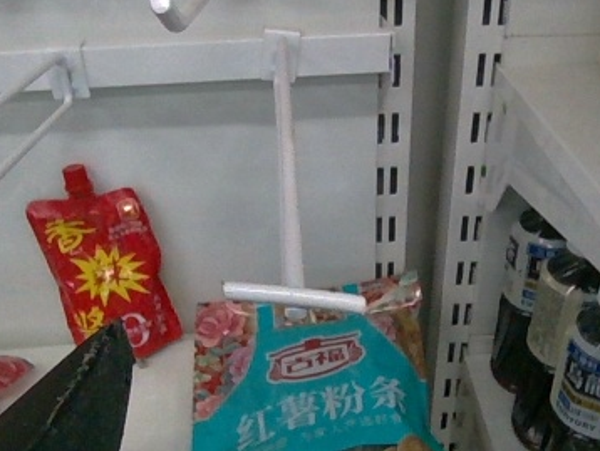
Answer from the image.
**what's the real distance the red pouch at 101,270 to the spot at 46,404**
It's about 49.9 centimeters.

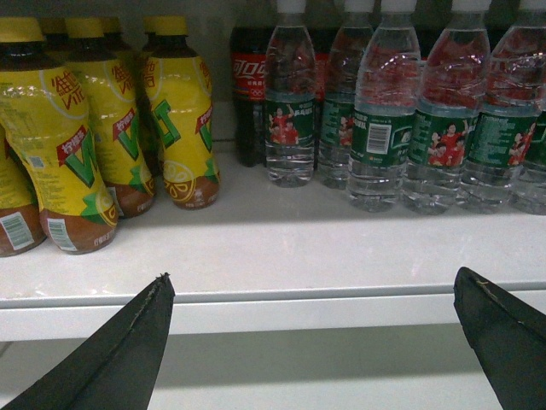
**what's the real distance the spot at 217,359 to the spot at 273,279**
It's about 27.3 centimeters.

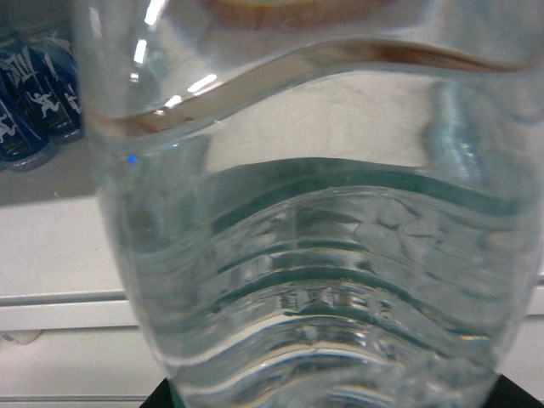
**what's the real distance the white shelf at 51,247 to the spot at 5,256**
It's about 5.0 centimeters.

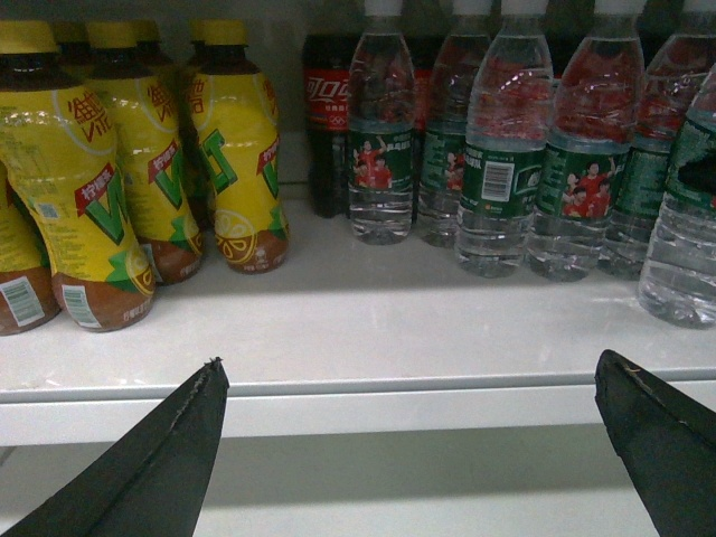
**what's the real distance the spot at 511,156 to the cola bottle at 326,123**
It's about 20.0 centimeters.

